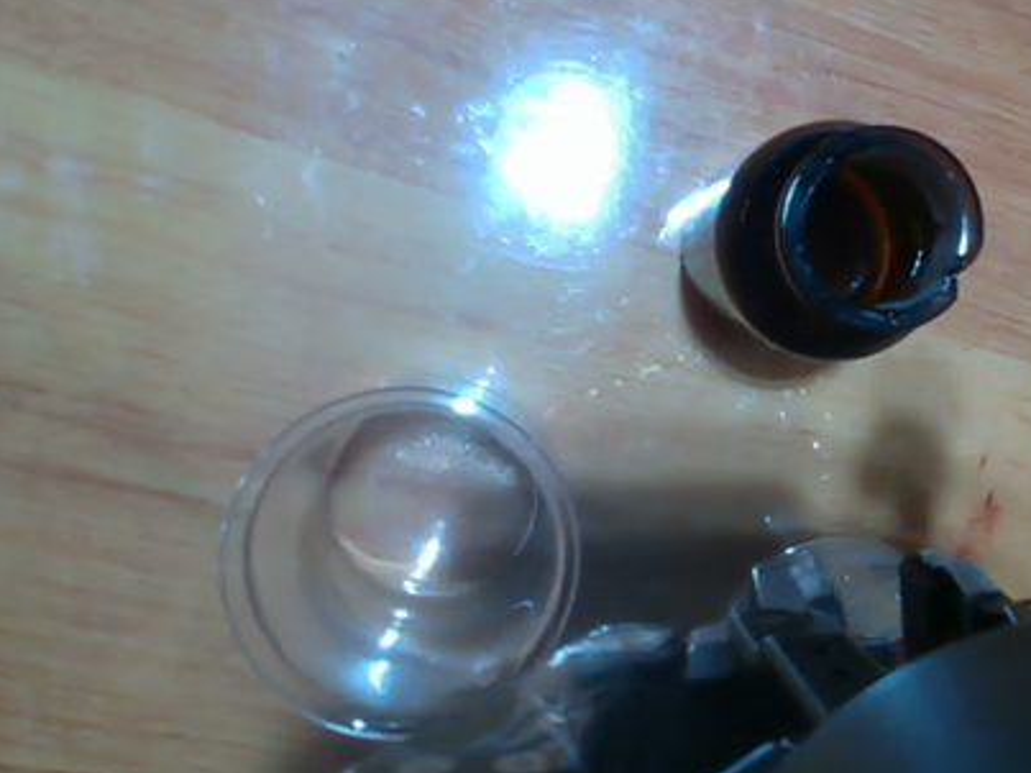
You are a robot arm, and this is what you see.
Query: In this image, is the dark bottle narrower than 100 mm? True or false?
Result: True
Query: Work out how far the dark bottle is from the camera's viewpoint. Use millimetres. Leave out the unit.
Result: 243
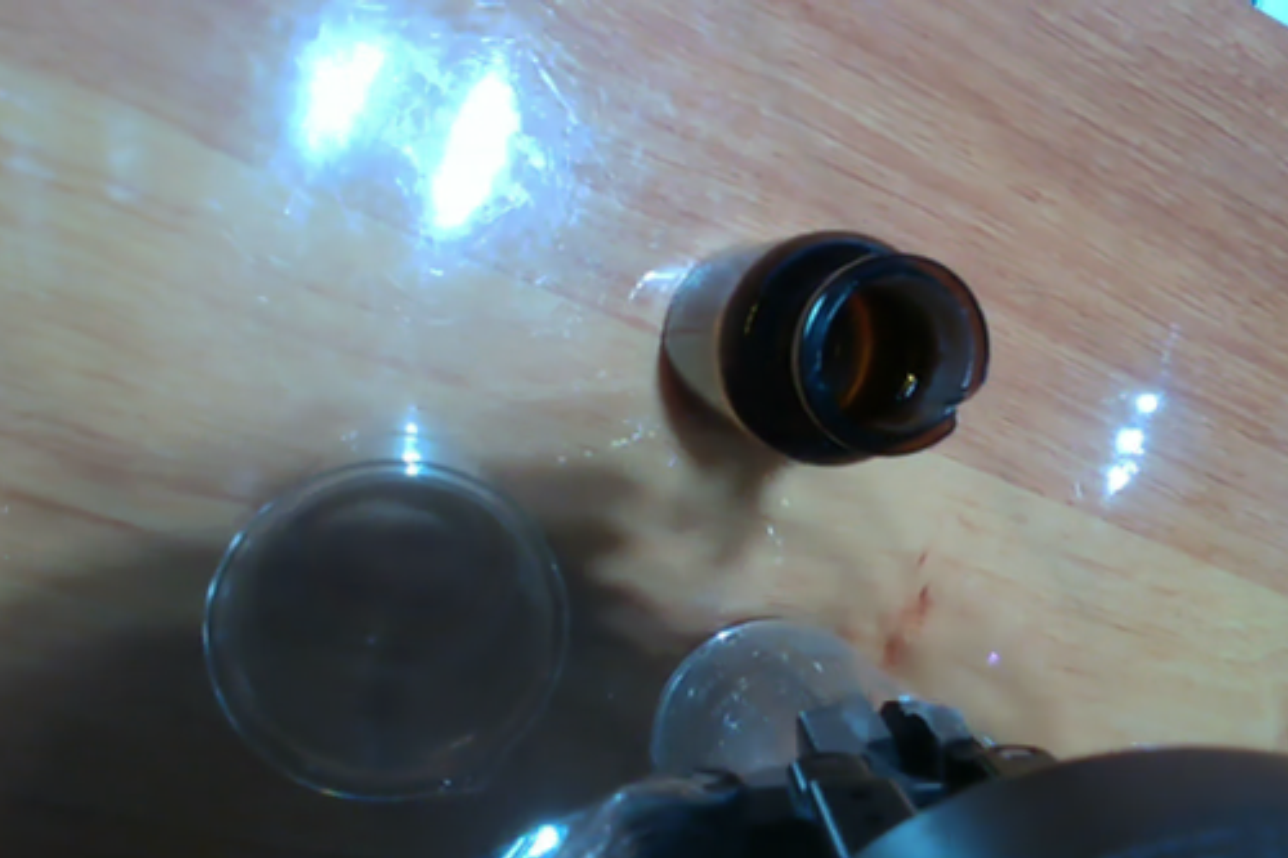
Query: Work out how far the dark bottle is from the camera's viewpoint. Use millimetres. Leave out the unit.
Result: 238
